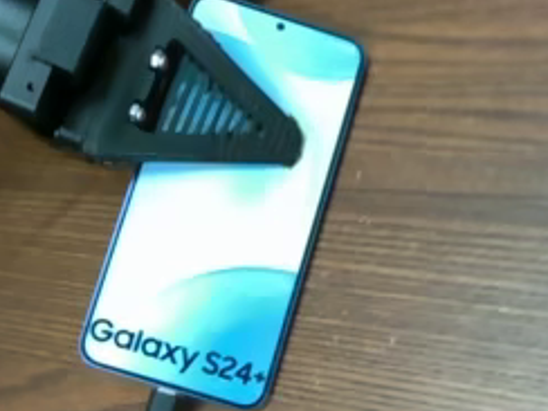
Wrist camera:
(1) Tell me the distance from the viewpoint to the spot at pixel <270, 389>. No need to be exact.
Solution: Somewhere near 11 in.
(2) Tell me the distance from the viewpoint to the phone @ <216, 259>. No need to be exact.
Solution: Somewhere near 12 in.
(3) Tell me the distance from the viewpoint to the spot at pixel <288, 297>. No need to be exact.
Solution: Somewhere near 11 in.
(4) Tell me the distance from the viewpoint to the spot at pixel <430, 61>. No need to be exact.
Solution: Somewhere near 12 in.
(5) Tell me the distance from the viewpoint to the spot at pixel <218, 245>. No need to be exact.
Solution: Somewhere near 12 in.
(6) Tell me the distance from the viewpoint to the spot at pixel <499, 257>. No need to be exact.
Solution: Somewhere near 11 in.
